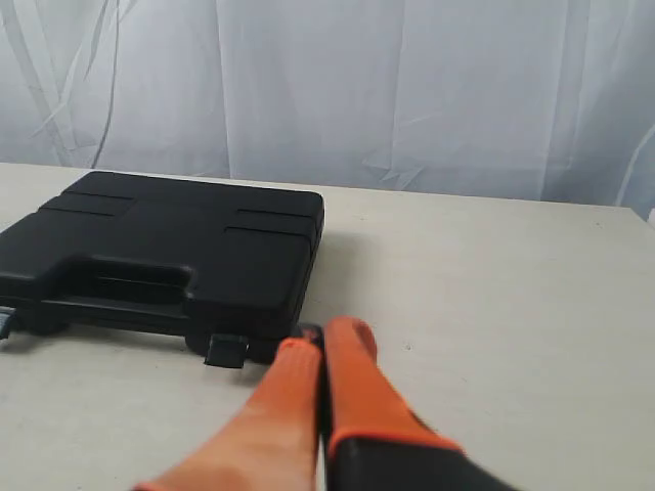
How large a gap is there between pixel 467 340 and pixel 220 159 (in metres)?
0.501

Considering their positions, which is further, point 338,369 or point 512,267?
point 512,267

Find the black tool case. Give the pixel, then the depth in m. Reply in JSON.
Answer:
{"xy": [163, 252], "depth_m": 0.400}

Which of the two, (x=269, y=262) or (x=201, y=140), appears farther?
(x=201, y=140)

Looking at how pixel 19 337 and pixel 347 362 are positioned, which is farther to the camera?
pixel 19 337

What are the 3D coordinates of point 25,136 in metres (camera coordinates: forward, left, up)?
(0.800, 0.473, 0.139)

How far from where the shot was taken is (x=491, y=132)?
66.7 cm

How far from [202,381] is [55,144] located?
0.598m

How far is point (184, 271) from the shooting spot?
382 millimetres

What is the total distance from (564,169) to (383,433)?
0.688 m

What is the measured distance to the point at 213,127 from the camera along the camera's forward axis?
0.759m

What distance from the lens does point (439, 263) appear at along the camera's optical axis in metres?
0.520

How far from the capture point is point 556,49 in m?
0.604

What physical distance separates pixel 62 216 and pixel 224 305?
0.645ft

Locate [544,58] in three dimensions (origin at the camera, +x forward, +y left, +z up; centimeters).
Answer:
(61.1, -26.3, 20.0)

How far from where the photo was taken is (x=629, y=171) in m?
0.669

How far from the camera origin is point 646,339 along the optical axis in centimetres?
43.3

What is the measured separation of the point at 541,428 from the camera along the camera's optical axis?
0.345m
